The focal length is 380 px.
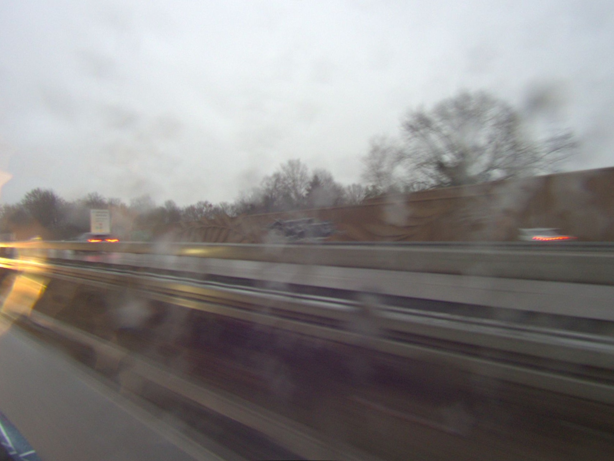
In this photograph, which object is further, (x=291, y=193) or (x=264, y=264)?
(x=291, y=193)

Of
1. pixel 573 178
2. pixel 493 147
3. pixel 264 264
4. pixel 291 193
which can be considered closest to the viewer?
pixel 264 264

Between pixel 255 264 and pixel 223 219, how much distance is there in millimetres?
36487

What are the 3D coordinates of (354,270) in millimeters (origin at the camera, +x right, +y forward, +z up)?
(435, 3551, -360)

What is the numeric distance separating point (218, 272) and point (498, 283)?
39.9 feet

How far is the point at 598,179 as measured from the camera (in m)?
24.2

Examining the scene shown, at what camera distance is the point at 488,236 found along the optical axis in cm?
1820

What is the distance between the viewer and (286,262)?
13.2ft

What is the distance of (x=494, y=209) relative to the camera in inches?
708

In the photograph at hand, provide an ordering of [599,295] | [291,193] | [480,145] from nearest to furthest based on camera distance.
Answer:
1. [599,295]
2. [480,145]
3. [291,193]

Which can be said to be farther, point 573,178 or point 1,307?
point 573,178

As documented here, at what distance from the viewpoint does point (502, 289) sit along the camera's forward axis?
268cm

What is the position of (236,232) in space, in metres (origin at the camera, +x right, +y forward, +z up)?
(-6.93, 37.38, -0.19)

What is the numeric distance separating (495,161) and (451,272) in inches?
1616

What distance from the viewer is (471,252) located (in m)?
16.7

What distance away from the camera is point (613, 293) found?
2.30m

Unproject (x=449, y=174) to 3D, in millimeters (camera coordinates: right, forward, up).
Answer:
(14153, 38300, 5348)

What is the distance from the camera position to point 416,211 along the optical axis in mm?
21232

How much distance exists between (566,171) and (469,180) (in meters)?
13.1

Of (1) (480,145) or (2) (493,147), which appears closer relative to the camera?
(1) (480,145)

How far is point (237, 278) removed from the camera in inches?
466

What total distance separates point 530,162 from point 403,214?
65.3 ft

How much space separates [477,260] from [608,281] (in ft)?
49.9
